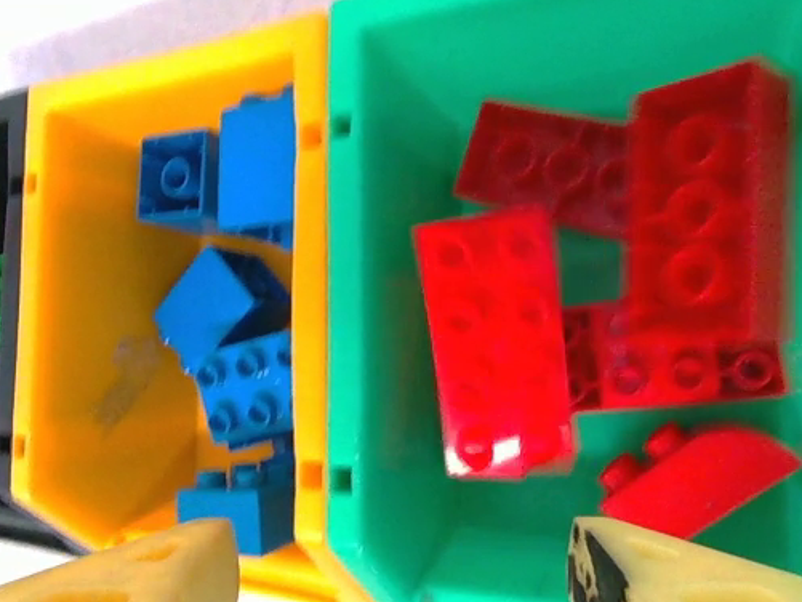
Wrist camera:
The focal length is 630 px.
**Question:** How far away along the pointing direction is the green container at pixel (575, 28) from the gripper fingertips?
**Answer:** 4.2 inches.

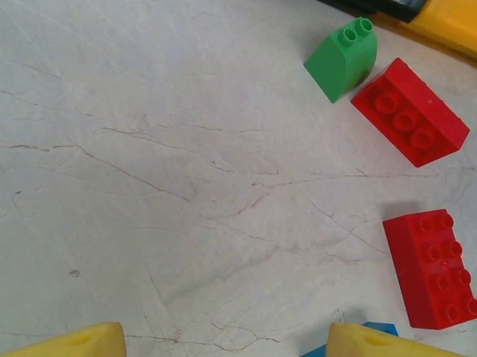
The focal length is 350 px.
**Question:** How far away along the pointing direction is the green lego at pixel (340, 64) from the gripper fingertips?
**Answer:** 5.9 inches.

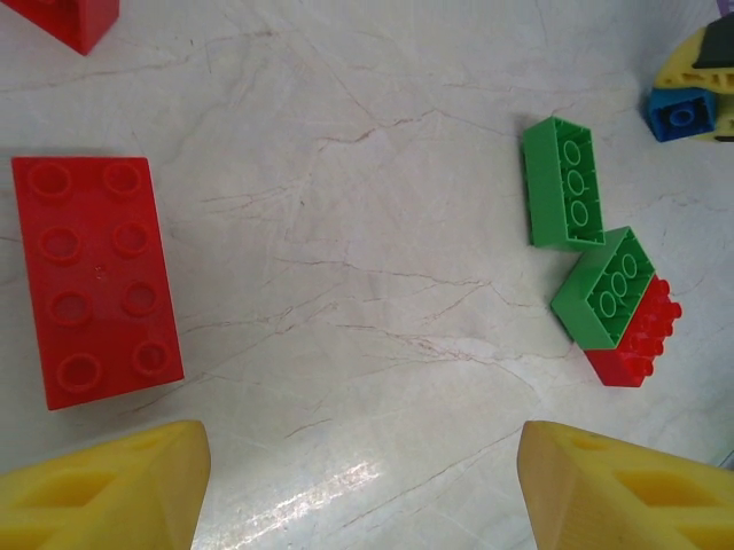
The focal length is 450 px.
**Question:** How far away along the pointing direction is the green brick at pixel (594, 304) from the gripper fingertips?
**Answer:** 4.9 inches.

